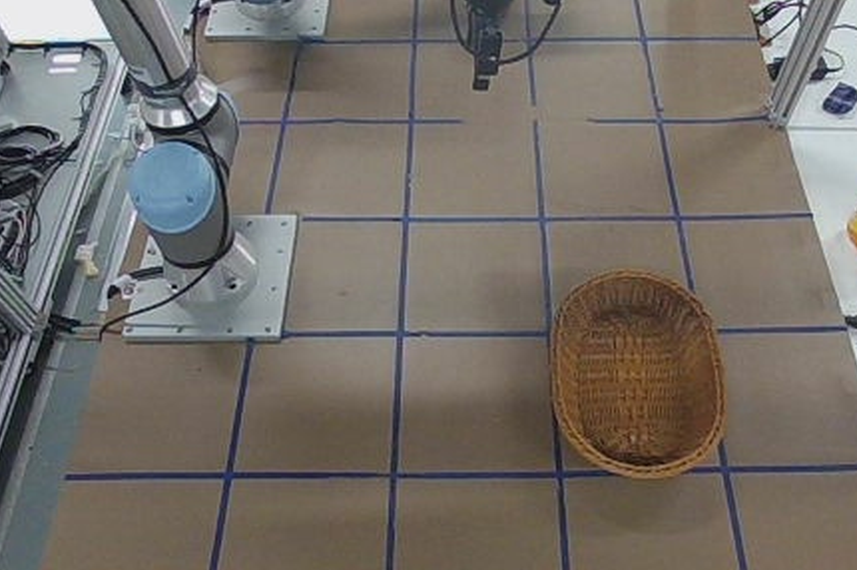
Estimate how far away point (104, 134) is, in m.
2.373
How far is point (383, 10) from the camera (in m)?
1.591
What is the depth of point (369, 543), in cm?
101.4
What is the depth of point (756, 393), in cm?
112.3
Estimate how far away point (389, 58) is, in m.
1.514
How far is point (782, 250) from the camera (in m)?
1.258
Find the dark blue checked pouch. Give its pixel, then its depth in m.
(844, 96), 1.522 m
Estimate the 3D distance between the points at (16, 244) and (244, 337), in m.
1.317
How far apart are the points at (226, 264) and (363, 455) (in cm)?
37.4
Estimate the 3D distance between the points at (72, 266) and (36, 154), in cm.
39.9
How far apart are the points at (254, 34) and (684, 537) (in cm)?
131.0
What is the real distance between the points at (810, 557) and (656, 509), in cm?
21.2
